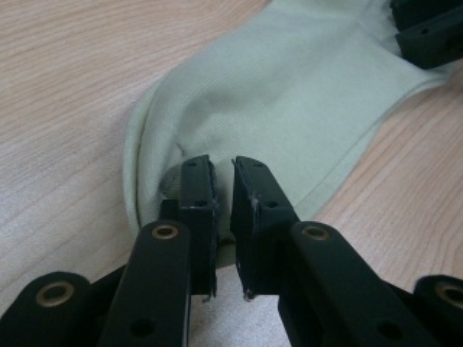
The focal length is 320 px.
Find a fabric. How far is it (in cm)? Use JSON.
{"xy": [281, 97], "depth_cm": 11.9}
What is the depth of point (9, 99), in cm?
11.3
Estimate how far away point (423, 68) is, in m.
0.15
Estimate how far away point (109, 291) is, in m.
0.07
